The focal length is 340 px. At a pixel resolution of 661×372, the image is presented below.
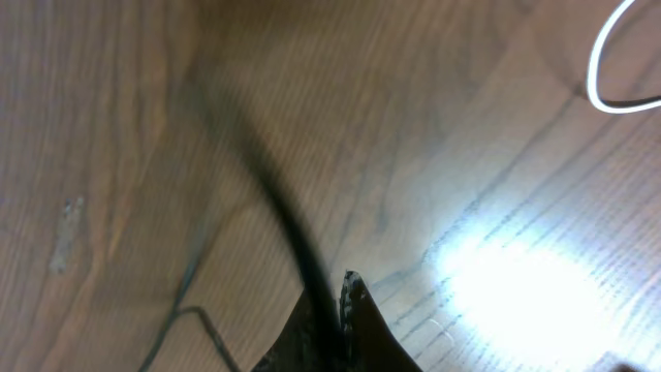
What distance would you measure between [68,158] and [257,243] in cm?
16.9

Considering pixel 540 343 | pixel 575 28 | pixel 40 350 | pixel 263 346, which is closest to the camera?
pixel 575 28

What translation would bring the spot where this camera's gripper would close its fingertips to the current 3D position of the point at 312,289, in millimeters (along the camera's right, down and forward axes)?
(-12, 48, 169)

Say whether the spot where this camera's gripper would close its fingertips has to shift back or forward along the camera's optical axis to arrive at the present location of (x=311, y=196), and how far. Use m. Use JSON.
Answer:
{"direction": "forward", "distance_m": 0.152}

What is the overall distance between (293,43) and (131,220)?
0.630ft

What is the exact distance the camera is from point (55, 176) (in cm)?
27.4

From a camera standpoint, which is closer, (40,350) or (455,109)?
(455,109)

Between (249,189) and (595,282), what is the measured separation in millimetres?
255

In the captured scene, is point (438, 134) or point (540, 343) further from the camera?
point (540, 343)

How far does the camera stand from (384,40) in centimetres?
21.5

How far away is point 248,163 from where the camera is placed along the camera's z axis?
24.7 centimetres

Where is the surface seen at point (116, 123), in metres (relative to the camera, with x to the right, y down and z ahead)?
(-0.162, -0.047, 0.255)

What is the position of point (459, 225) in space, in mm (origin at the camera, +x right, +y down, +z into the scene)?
(93, 29, 235)

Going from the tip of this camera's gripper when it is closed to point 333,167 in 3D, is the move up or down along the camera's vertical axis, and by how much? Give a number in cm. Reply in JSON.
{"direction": "up", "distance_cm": 4.7}

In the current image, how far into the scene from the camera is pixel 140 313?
0.295 m

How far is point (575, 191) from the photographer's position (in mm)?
220

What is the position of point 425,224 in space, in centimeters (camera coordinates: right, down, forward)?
(7.0, 2.9, 23.9)

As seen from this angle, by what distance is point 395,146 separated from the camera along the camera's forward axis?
22.9 centimetres

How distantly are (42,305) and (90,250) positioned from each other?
0.277 feet

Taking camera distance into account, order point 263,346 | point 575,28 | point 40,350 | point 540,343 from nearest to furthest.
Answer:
point 575,28 → point 540,343 → point 263,346 → point 40,350

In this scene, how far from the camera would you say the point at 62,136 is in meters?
0.264

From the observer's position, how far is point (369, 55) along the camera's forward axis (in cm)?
21.8

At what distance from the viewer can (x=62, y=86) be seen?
254 mm

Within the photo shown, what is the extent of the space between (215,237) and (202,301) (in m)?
0.061

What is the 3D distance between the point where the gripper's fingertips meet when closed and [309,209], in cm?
15.6

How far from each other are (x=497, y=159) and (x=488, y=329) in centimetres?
13.0
